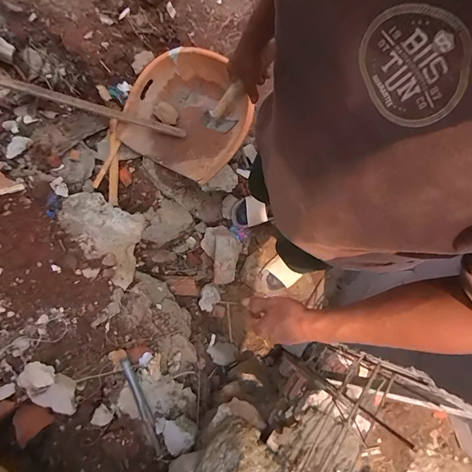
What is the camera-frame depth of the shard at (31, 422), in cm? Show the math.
Opposite edges: (17, 441), (51, 413)
Real size across the view ≈ 11.5 cm
Apparent size = √((51 − 17)² + (441 − 413)²) = 44 px
Focal length ≈ 330 px
Depth = focal length × real size ÷ apparent size = 330 × 11.5 ÷ 44 = 86.2 cm
